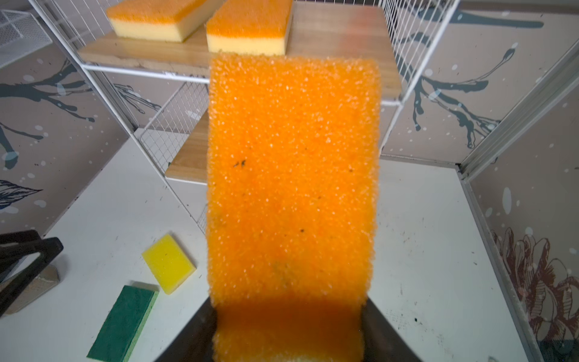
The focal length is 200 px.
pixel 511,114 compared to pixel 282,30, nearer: Pixel 282,30.
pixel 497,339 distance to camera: 402 millimeters.
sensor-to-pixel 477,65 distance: 466 millimeters.
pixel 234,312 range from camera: 78 millimeters.
